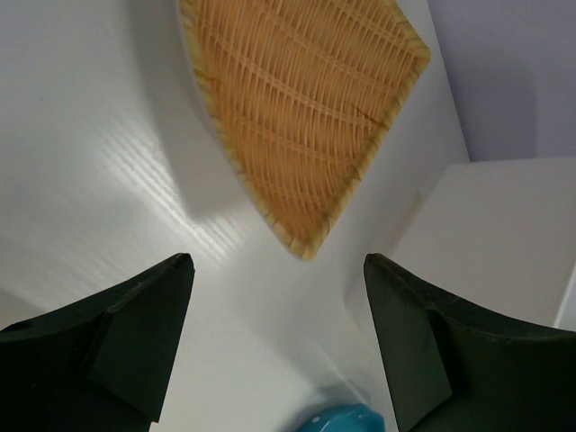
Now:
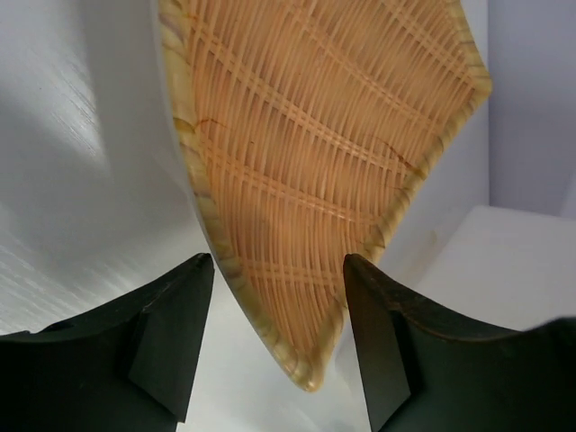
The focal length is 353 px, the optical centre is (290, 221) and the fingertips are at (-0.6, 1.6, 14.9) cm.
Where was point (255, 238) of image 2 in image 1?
[256, 164]
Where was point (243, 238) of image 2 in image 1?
[247, 161]
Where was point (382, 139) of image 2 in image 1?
[349, 102]
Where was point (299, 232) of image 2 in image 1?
[289, 167]
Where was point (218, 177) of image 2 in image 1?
[225, 118]
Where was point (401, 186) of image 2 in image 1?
[369, 136]
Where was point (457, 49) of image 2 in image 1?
[396, 28]
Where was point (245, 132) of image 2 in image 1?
[241, 93]
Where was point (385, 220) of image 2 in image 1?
[359, 161]
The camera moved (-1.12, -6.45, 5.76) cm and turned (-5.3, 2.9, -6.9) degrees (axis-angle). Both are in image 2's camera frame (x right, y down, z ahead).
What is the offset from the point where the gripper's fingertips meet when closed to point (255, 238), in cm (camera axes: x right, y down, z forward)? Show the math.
In image 1: (256, 164)
Lens distortion: small
Corrected for the turn = (256, 164) rotated by (5.3, -2.9, 6.9) degrees = (246, 125)
Disparity in y = 125 - 238 = -113 px
Pixels from centre = 125 - 221 = -96 px
Depth = (focal length * move down - pixels from centre * move ahead) / disparity = (353 * (-6.45) - (-96) * 5.76) / (-113) = (-2276.85 - (-552.96)) / (-113) = -1723.89 / (-113) = 15.3 cm
Right of the camera = (x - centre x) * depth / focal length = (255 - 290) * 15.3 / 353 = -1.5 cm
Down from the camera = (y - centre y) * depth / focal length = (238 - 221) * 15.3 / 353 = 0.7 cm
From the fingertips = (right, down, depth) - fingertips = (-1.5, 0.7, 15.3) - (-0.6, 1.6, 14.9) = (-0.9, -0.9, 0.4) cm
Is that point where the fingertips would close? maybe
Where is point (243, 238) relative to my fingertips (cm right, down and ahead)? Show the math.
In image 1: (247, 161)
Lens distortion: small
Corrected for the turn = (247, 161) rotated by (5.3, -2.9, 6.9) degrees = (237, 120)
Disparity in y = 120 - 238 = -118 px
Pixels from centre = 120 - 221 = -101 px
Depth = (focal length * move down - pixels from centre * move ahead) / disparity = (353 * (-6.45) - (-101) * 5.76) / (-118) = (-2276.85 - (-581.76)) / (-118) = -1695.09 / (-118) = 14.4 cm
Right of the camera = (x - centre x) * depth / focal length = (243 - 290) * 14.4 / 353 = -1.9 cm
Down from the camera = (y - centre y) * depth / focal length = (238 - 221) * 14.4 / 353 = 0.7 cm
From the fingertips = (right, down, depth) - fingertips = (-1.9, 0.7, 14.4) - (-0.6, 1.6, 14.9) = (-1.3, -0.9, -0.5) cm
Is that point where the fingertips would close? maybe
